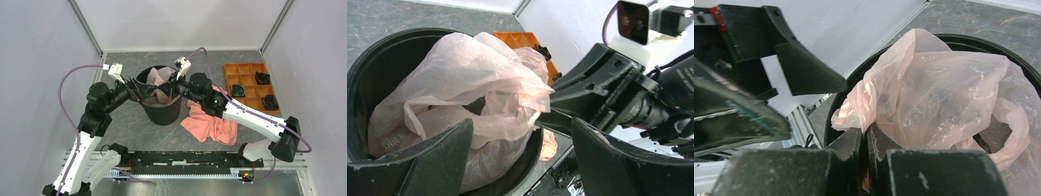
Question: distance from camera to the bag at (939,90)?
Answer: Approx. 15.6 cm.

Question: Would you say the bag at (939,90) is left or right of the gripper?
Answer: Right.

